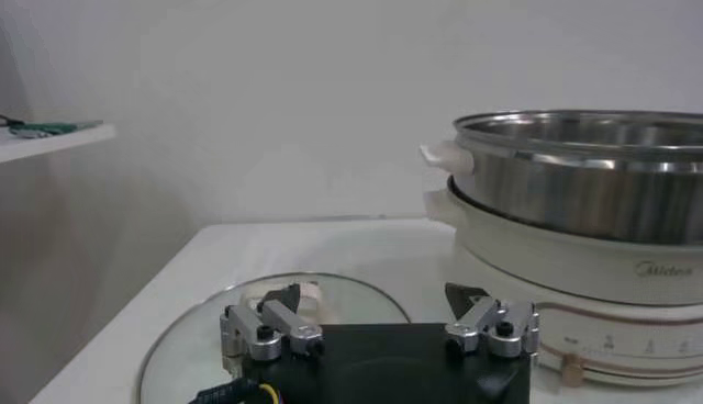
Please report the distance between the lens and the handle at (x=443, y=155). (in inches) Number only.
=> 14.4
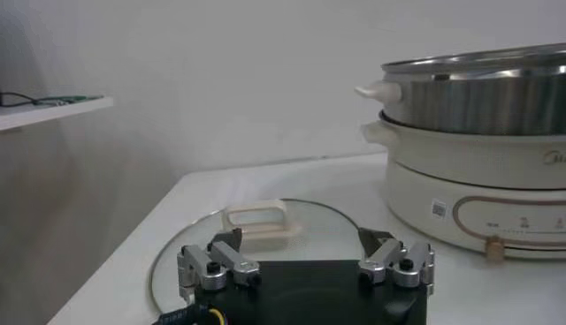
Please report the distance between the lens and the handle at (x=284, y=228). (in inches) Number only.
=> 14.9
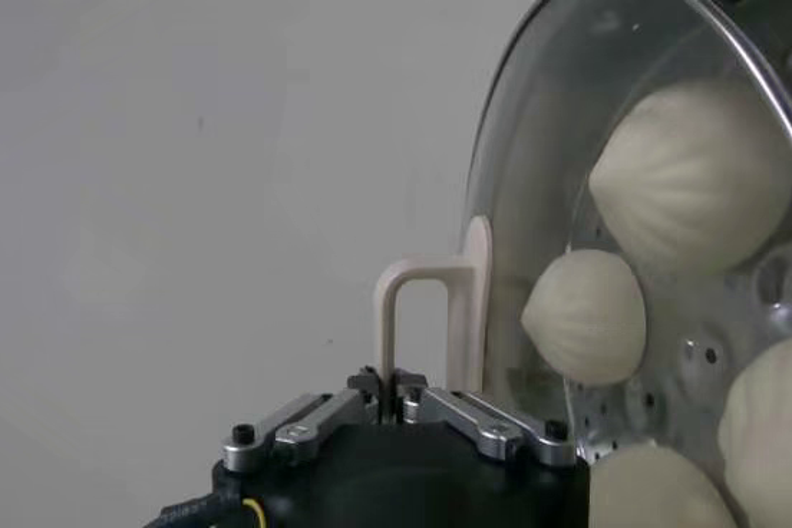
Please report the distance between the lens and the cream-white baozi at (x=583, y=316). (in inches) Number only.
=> 9.7
